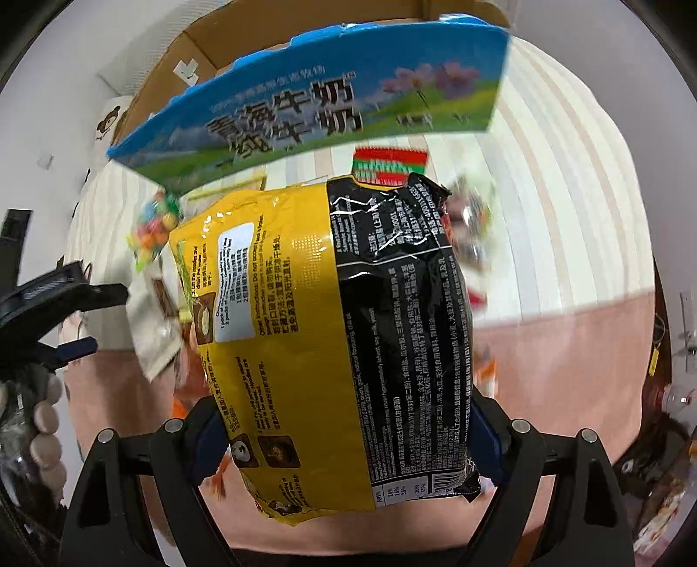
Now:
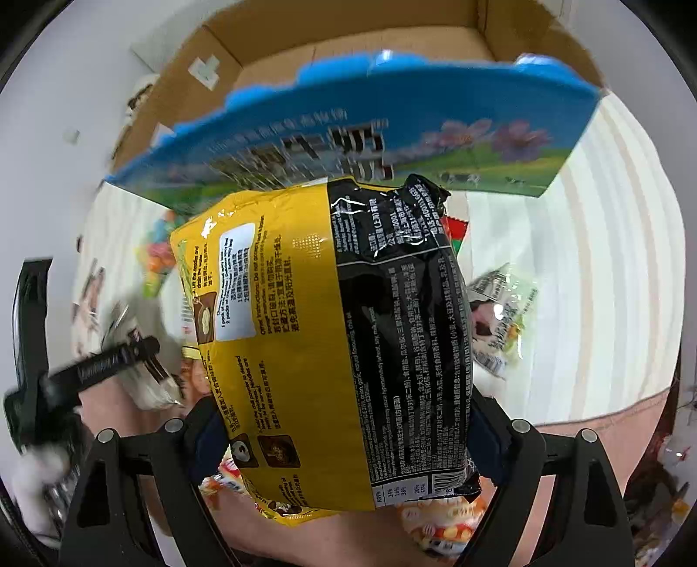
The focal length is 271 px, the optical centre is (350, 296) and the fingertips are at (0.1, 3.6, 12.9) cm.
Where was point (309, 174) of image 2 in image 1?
[292, 131]
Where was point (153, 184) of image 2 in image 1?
[152, 154]
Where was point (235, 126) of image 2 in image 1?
[235, 86]
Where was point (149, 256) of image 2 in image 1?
[141, 237]
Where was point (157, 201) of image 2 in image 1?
[152, 177]
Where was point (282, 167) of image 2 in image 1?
[270, 124]
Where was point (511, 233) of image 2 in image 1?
[466, 156]
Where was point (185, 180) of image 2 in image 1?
[182, 147]
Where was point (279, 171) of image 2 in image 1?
[268, 129]
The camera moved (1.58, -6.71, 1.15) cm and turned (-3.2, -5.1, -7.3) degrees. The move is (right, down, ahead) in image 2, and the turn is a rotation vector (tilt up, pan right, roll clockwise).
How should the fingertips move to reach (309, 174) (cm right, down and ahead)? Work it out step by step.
Same point in image 1: (292, 131)
Lens distortion: too large to triangulate
Depth: about 17.1 cm
Right of the camera: about -2.8 cm
Down from the camera: about -8.4 cm
Offset = (right, down, depth) - fingertips = (-2.8, -8.4, 17.1) - (0.1, 3.6, 12.9) = (-2.9, -12.0, 4.2) cm
If I closed now, would that point be between the fingertips? no
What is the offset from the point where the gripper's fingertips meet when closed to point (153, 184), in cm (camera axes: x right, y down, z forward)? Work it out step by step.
Same point in image 1: (152, 154)
Lens distortion: too large to triangulate
Depth: about 16.3 cm
Right of the camera: about -16.1 cm
Down from the camera: about -9.2 cm
Offset = (right, down, depth) - fingertips = (-16.1, -9.2, 16.3) - (0.1, 3.6, 12.9) = (-16.2, -12.8, 3.4) cm
If I closed now, would that point be between the fingertips? no
